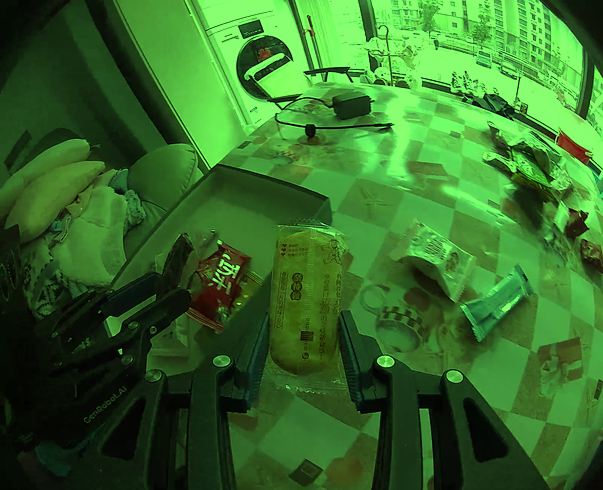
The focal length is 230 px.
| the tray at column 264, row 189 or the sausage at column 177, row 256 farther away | the tray |
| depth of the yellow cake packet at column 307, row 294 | 0.115 m |
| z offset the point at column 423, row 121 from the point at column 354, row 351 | 0.240 m |
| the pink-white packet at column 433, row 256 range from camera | 0.186 m |
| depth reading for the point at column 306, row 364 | 0.105 m |
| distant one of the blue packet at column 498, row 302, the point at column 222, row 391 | the blue packet at column 498, row 302 |
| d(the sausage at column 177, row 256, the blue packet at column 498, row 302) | 0.280 m |
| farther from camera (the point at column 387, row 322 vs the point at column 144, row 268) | the point at column 144, row 268 |
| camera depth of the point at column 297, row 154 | 0.341 m |
